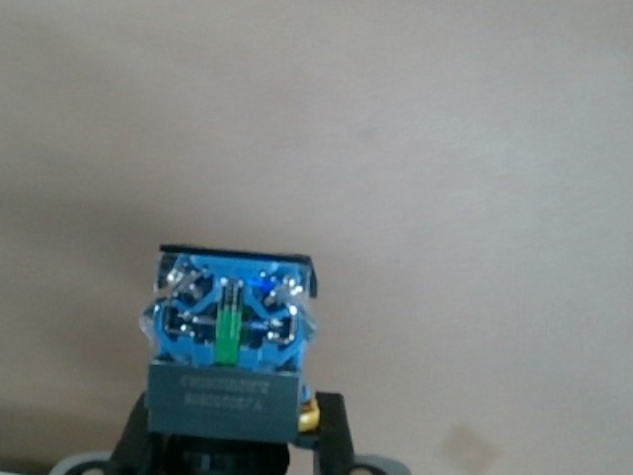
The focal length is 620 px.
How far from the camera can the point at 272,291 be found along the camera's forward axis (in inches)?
5.47

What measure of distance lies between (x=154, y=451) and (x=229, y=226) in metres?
0.244

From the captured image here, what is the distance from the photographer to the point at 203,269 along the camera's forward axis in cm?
14.2

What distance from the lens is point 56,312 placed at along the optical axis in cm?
38.2

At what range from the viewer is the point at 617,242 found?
373mm

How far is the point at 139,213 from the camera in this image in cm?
37.7

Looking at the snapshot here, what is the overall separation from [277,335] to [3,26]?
0.337 m

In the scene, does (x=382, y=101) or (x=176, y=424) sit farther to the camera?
(x=382, y=101)

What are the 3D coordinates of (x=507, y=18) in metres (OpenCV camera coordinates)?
(0.113, -0.130, 0.364)

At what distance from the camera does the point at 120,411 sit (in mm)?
386

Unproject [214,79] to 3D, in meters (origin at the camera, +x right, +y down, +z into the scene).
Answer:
(-0.062, -0.097, 0.370)

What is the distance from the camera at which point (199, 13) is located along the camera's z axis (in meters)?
0.367

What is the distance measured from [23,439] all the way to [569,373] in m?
0.340

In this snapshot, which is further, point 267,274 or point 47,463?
point 47,463

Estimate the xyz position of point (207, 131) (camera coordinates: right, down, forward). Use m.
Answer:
(-0.067, -0.065, 0.373)

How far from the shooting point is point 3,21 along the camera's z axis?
370 mm

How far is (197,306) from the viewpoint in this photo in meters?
0.138

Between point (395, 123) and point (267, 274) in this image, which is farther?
point (395, 123)

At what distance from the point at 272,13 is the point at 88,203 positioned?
0.163 metres

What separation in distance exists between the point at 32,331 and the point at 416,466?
25.1cm

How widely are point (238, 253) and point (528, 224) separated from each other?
0.270 m
